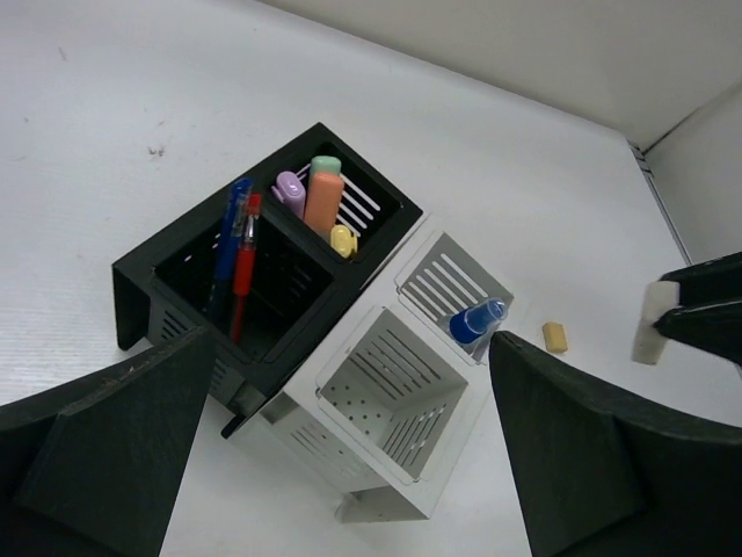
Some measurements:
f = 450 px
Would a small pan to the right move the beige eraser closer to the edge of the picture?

no

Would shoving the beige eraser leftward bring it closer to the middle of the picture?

yes

